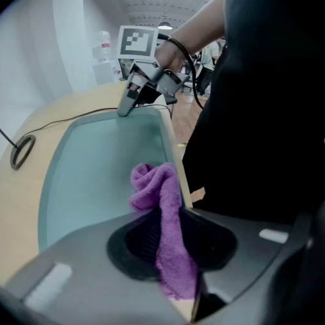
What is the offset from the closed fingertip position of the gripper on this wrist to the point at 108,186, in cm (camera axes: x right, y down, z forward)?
(-8.5, -1.7, 1.5)

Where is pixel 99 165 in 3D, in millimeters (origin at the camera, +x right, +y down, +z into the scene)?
(-105, 6, 141)

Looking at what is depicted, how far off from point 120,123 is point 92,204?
0.571ft

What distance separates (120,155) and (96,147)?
0.190 ft

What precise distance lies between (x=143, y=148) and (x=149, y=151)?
13mm

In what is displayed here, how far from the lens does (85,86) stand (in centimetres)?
67.8

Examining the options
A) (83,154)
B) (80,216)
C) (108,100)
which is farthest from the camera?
(108,100)

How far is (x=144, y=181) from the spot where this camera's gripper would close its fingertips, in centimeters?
4.2

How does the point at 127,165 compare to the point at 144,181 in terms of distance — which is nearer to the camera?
the point at 144,181

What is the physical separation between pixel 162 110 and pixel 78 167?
0.762 ft

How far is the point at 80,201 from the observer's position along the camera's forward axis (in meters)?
0.109

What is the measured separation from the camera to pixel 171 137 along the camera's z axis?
17.3 cm

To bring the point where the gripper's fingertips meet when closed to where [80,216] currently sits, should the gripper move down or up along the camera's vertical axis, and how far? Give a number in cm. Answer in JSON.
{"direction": "down", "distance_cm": 2.5}

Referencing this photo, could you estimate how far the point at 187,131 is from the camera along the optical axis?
1.312 meters

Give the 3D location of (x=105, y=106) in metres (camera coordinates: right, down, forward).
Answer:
(-0.176, -0.172, 0.244)

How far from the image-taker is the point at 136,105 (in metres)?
0.217

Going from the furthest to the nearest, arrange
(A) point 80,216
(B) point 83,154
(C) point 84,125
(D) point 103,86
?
1. (D) point 103,86
2. (C) point 84,125
3. (B) point 83,154
4. (A) point 80,216

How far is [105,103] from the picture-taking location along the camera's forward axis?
0.258m

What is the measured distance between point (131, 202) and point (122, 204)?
0.056 ft

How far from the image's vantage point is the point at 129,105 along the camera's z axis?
18.5 cm

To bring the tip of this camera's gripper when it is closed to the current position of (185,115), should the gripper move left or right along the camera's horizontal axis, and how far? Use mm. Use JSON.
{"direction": "right", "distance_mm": 396}

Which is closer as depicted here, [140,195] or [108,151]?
[140,195]

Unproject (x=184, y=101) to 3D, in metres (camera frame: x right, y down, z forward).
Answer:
(0.477, -1.318, 1.834)

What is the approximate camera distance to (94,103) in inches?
10.25

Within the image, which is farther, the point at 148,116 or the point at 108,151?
the point at 148,116

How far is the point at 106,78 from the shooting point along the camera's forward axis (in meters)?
0.934
